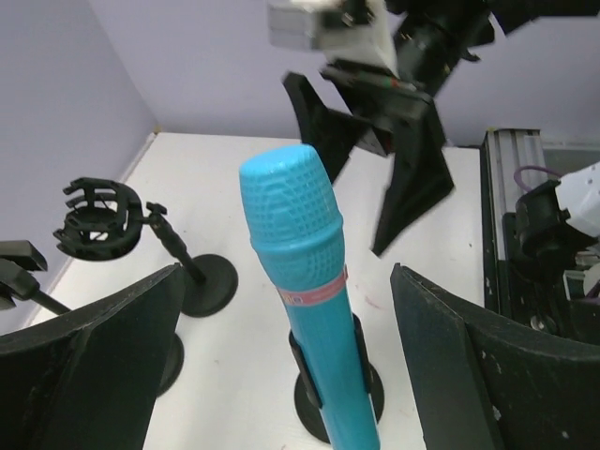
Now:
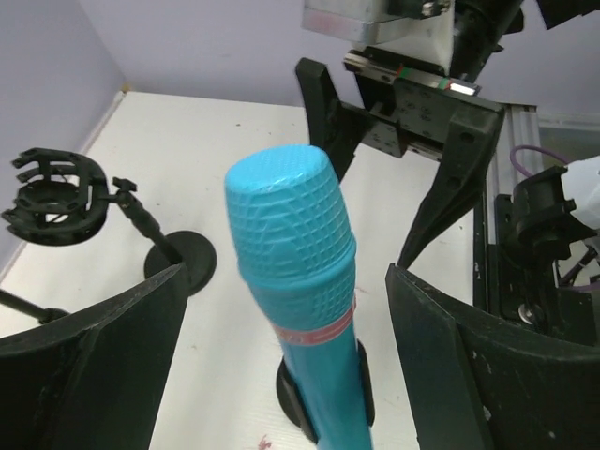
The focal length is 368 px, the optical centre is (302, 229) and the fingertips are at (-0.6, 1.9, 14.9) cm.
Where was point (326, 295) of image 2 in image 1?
[318, 257]
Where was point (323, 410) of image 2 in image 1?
[326, 372]
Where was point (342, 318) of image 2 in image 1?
[334, 282]
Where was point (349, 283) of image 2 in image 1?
[337, 250]
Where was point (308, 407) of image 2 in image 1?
[312, 370]
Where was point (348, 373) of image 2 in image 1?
[345, 339]
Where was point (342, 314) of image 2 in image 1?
[334, 278]
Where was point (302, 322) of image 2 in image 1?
[300, 280]
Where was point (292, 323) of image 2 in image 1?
[293, 283]
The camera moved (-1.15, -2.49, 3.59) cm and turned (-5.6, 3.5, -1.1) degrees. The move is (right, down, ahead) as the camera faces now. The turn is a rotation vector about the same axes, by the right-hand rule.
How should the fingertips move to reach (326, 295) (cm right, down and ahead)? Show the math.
Match in image 1: (318, 257)
Lens distortion: small
Without the rotation = (318, 257) rotated by (5.6, -3.5, 1.1) degrees = (295, 221)
Disparity in y = 221 - 295 = -74 px
Pixels from centre = 221 - 229 = -8 px
Depth = (focal length × move down - pixels from centre × move ahead) / disparity = (368 × (-2.49) - (-8) × 3.59) / (-74) = (-916.32 - (-28.72)) / (-74) = -887.6 / (-74) = 12.0 cm
Right of the camera = (x - centre x) × depth / focal length = (326 - 302) × 12.0 / 368 = 0.8 cm
Down from the camera = (y - centre y) × depth / focal length = (295 - 229) × 12.0 / 368 = 2.2 cm
Offset = (right, down, depth) - fingertips = (0.8, 2.2, 12.0) - (-0.6, 1.9, 14.9) = (1.4, 0.3, -2.9) cm
Would the fingertips close on that exact spot? no
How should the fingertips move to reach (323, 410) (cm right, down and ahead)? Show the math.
Match in image 1: (326, 372)
Lens distortion: small
Without the rotation = (326, 372) rotated by (5.6, -3.5, 1.1) degrees = (301, 332)
Disparity in y = 332 - 410 = -78 px
Pixels from centre = 332 - 229 = 103 px
Depth = (focal length × move down - pixels from centre × move ahead) / disparity = (368 × (-2.49) - 103 × 3.59) / (-78) = (-916.32 - 369.77) / (-78) = -1286.09 / (-78) = 16.5 cm
Right of the camera = (x - centre x) × depth / focal length = (323 - 302) × 16.5 / 368 = 0.9 cm
Down from the camera = (y - centre y) × depth / focal length = (410 - 229) × 16.5 / 368 = 8.1 cm
Offset = (right, down, depth) - fingertips = (0.9, 8.1, 16.5) - (-0.6, 1.9, 14.9) = (1.5, 6.2, 1.6) cm
Would the fingertips close on that exact spot? no
